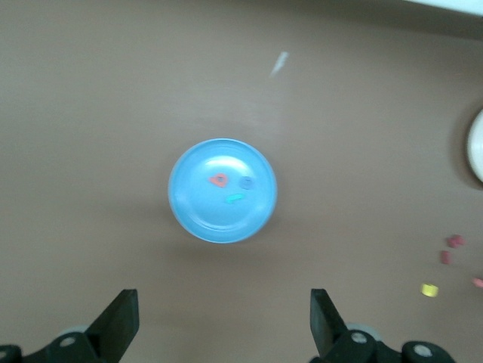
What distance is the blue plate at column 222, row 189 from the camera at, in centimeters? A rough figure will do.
56cm.

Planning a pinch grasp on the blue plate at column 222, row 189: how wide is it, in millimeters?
201mm.

